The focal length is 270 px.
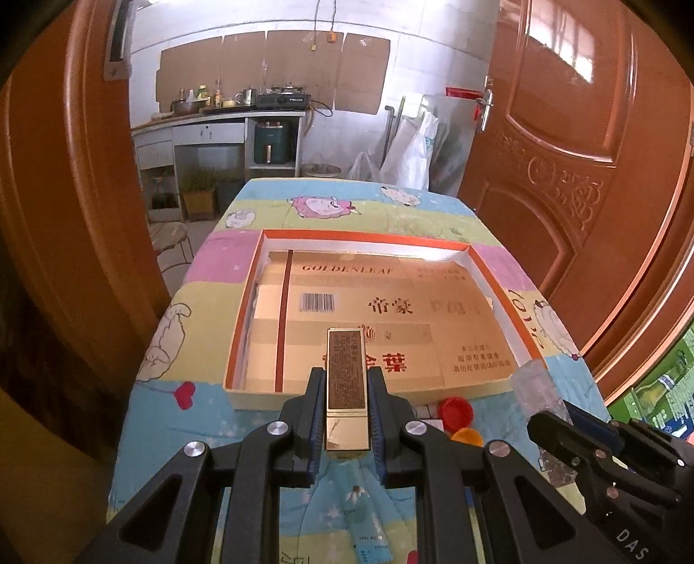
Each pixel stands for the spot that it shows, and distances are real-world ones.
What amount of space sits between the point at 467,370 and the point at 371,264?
0.180m

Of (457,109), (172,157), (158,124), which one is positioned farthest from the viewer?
(457,109)

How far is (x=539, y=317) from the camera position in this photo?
1.075ft

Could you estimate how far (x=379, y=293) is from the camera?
305 mm

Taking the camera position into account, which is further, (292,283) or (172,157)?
(172,157)

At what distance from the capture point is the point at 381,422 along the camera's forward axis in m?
0.080

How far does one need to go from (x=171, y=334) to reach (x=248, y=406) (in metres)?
0.115

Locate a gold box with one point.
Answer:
(346, 385)

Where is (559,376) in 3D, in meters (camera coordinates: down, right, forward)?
(0.108, 0.261, 0.245)

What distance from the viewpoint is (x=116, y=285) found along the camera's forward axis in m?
0.172

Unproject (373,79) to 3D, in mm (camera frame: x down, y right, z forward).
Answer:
(-1505, 188, 1607)

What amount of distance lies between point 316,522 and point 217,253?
0.326 m

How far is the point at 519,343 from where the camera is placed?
261 mm

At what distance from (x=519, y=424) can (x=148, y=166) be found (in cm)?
213.6

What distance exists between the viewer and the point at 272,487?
0.184 feet

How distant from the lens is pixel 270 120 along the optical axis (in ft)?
4.714

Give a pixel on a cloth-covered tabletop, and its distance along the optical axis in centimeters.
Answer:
(208,421), 17.2 centimeters

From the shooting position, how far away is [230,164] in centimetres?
171.8

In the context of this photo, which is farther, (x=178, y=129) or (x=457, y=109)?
(x=457, y=109)

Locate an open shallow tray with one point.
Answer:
(498,283)
